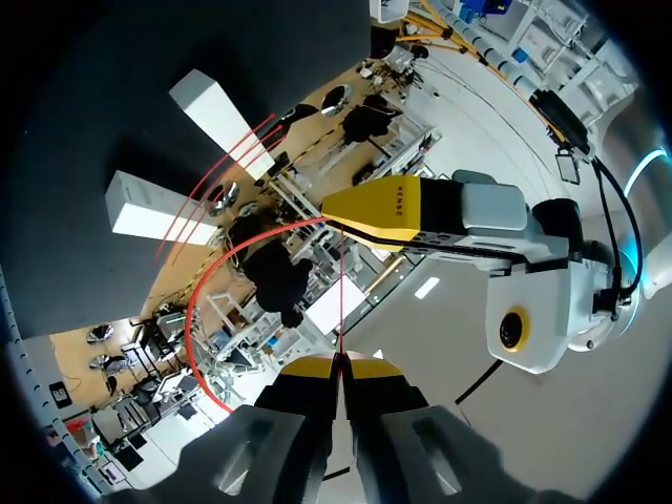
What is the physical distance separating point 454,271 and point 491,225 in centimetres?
459.9

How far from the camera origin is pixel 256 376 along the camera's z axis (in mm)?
4699

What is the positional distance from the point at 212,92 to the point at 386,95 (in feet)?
8.407

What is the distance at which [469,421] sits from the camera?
1107mm

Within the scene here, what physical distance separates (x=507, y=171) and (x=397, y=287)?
4759 millimetres

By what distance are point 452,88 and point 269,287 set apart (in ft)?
9.009

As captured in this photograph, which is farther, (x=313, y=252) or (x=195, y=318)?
(x=195, y=318)

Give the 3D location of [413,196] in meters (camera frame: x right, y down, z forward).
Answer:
(0.031, -0.026, 0.090)

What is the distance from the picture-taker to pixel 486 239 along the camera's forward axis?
83mm

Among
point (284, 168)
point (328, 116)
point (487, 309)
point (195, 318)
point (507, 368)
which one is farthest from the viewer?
point (195, 318)

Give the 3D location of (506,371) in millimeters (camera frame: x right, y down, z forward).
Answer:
(1320, 914, 1224)

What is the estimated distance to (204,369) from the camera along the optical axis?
2209 mm

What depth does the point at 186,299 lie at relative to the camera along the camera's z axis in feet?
7.540

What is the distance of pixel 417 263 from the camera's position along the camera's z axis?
6.320 m

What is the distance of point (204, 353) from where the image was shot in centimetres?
223.4

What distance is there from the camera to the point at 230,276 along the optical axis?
2.953 m

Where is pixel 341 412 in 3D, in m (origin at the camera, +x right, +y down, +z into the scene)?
(0.003, 2.311, 2.714)

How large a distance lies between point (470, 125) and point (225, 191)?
2764mm

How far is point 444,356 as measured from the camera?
7.117ft

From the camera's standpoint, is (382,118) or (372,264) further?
(372,264)

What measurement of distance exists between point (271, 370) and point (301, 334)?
1.395 meters

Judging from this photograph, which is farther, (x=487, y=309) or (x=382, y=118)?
(x=382, y=118)

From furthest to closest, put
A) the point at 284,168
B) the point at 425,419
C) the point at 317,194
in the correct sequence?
the point at 317,194 → the point at 284,168 → the point at 425,419
